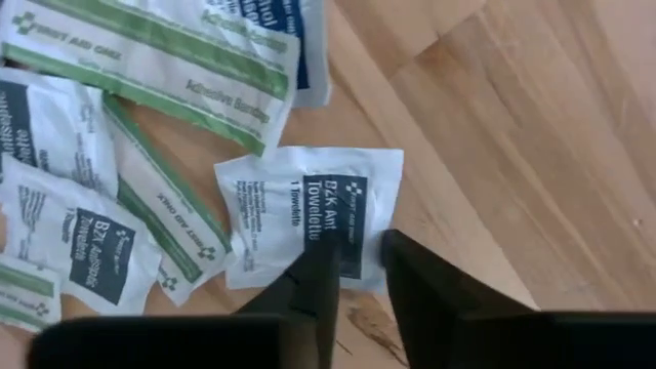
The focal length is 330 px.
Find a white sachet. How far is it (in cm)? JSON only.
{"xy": [299, 194], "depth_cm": 8.2}
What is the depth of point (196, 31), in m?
0.07
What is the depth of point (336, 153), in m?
0.08
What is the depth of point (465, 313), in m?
0.06
